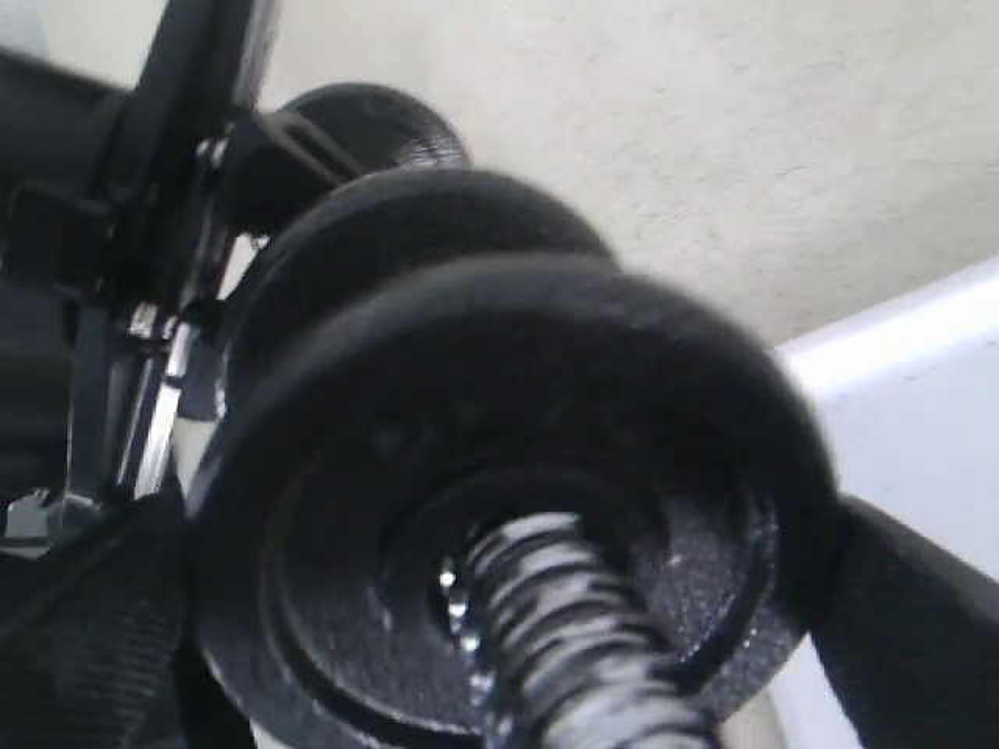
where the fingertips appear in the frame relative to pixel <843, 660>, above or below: Above.
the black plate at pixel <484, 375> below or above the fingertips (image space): Above.
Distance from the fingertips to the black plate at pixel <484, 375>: 3.9 centimeters.
